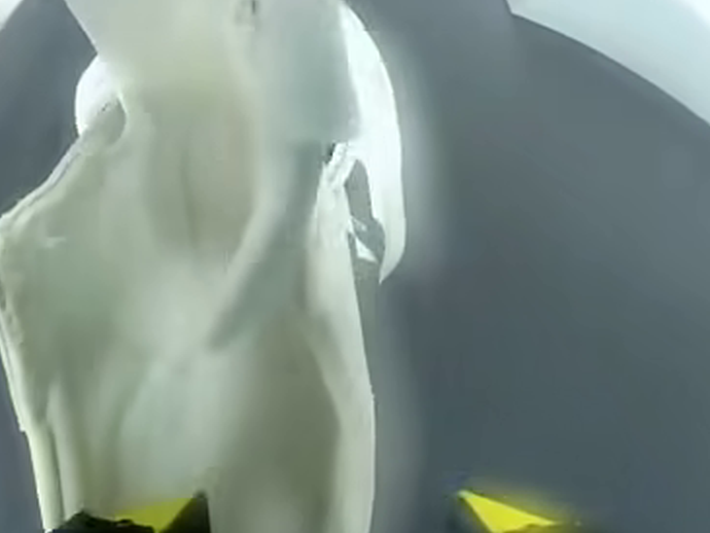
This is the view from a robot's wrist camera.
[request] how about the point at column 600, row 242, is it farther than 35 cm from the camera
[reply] No
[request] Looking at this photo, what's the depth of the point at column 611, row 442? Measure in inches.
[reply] 6.9 in
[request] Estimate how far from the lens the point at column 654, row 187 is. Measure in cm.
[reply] 23.4 cm
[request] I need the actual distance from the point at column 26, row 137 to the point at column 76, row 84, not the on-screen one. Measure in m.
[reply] 0.042 m
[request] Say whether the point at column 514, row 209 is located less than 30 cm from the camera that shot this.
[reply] Yes
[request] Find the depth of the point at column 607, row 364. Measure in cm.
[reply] 18.7 cm
